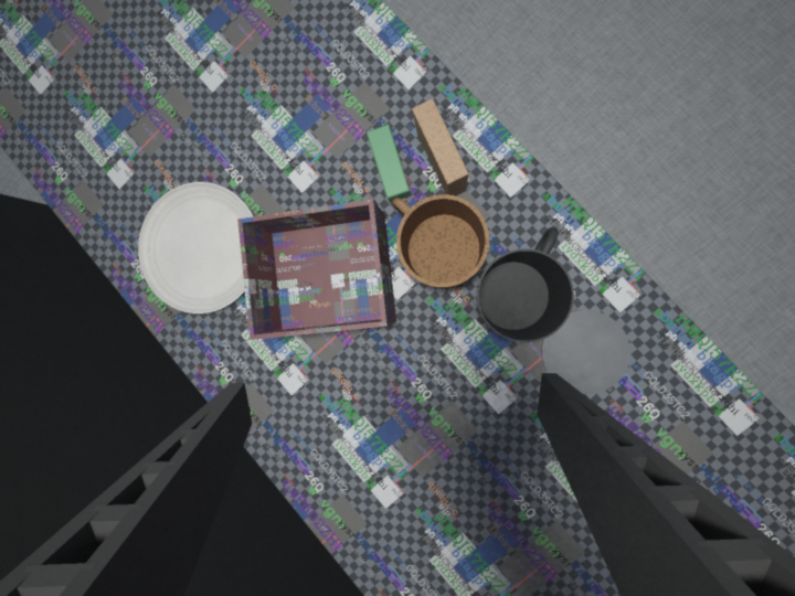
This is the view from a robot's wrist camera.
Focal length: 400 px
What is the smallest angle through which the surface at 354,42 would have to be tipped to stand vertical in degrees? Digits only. 90
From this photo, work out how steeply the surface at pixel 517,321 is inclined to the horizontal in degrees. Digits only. 0
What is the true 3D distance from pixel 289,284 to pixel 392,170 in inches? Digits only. 7.5
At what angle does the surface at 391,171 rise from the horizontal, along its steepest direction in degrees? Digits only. 0
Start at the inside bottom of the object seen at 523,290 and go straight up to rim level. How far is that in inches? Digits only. 3.0
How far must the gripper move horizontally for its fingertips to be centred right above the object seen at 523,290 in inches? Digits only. 3.7
